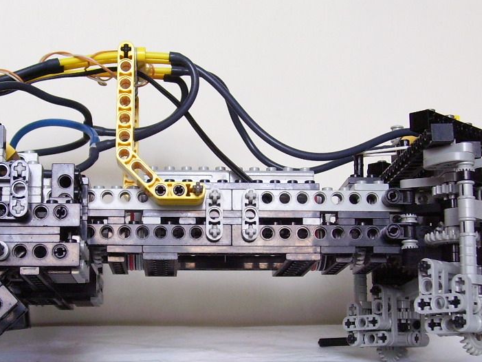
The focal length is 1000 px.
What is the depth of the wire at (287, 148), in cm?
48.5
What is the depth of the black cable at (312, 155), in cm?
48.5
